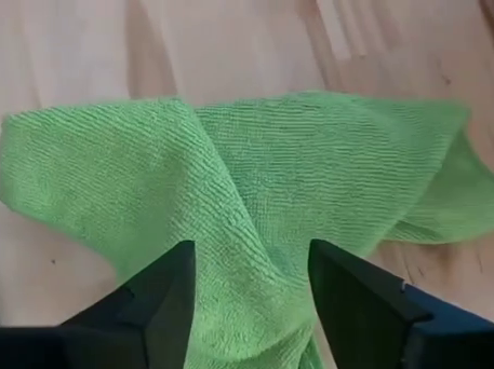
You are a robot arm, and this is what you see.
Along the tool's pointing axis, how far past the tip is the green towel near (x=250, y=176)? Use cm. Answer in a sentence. Ignoring sideways offset, the green towel is ahead of the fingertips along the gripper's axis by 5.4 cm.
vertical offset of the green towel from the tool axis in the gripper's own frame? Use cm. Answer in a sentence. Viewed through the wrist-mounted camera, the green towel is displaced vertically from the gripper's boresight by 0.8 cm up.
